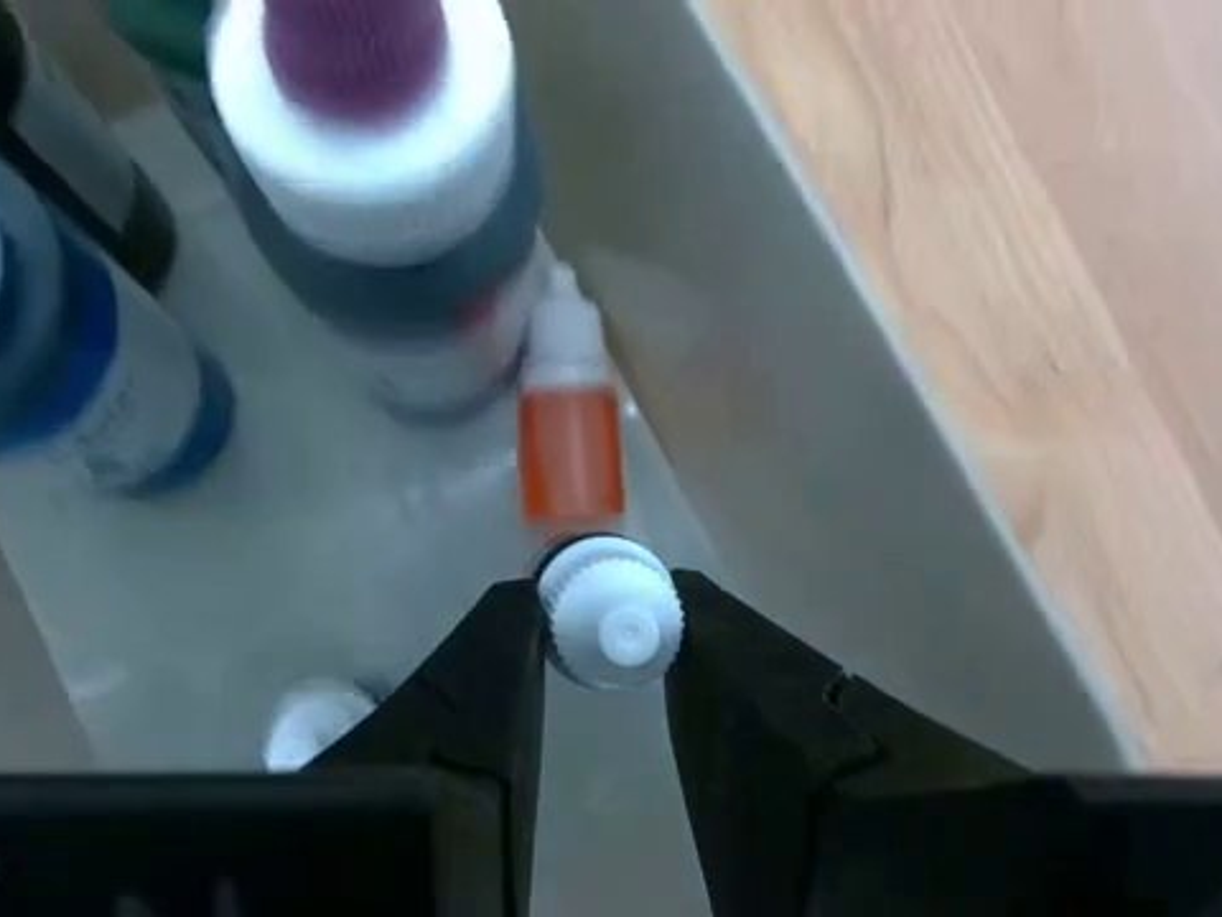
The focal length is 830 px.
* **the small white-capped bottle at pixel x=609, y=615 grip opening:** 1.4 centimeters
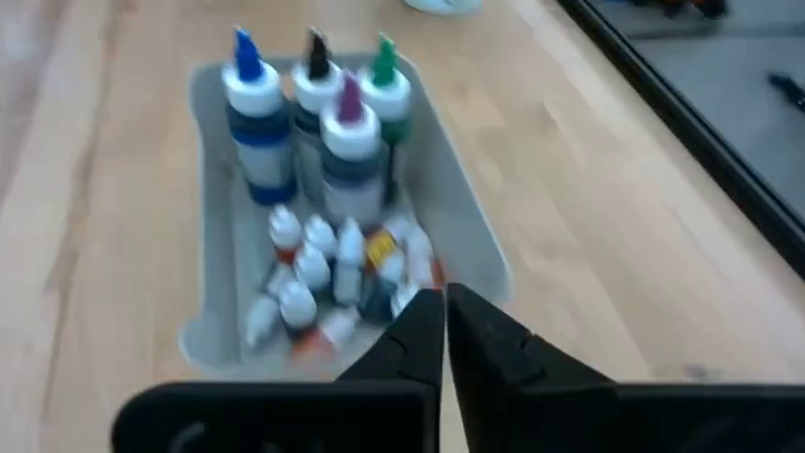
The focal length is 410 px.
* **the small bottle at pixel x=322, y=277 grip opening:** 2.0 centimeters
